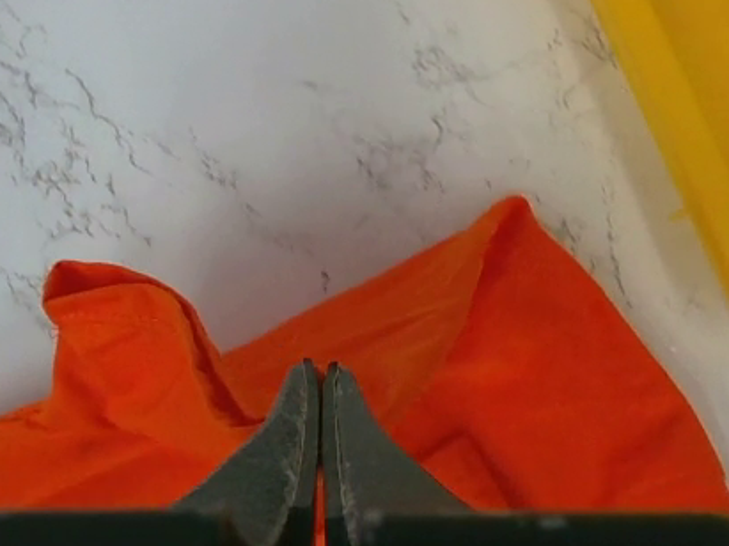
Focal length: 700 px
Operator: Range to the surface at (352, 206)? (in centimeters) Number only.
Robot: 30.0
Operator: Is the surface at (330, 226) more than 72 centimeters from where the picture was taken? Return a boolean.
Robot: false
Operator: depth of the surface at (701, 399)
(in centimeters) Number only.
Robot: 26.9
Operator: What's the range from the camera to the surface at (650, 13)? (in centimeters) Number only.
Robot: 22.5
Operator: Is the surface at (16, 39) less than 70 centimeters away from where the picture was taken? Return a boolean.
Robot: true
